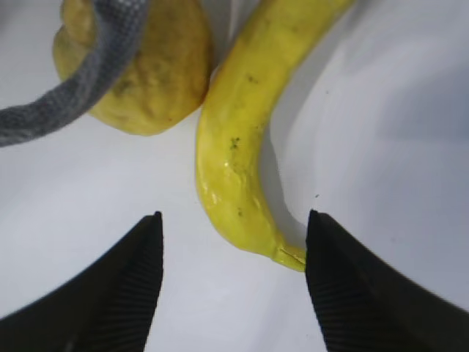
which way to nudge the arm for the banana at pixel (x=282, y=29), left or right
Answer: Right.
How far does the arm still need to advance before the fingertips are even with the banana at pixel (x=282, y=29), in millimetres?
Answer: 60 millimetres.
